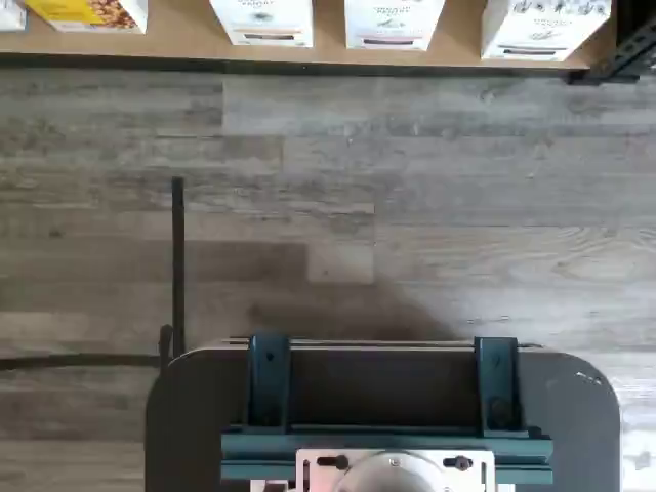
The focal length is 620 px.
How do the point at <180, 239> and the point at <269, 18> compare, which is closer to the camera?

The point at <269, 18>.

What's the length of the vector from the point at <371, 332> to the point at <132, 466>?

44.5 centimetres.

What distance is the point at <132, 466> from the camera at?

101.0 centimetres.

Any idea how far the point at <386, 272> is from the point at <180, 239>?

33.8 centimetres.

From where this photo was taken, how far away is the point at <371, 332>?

99.1 centimetres.

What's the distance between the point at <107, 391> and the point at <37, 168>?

37.7 centimetres.

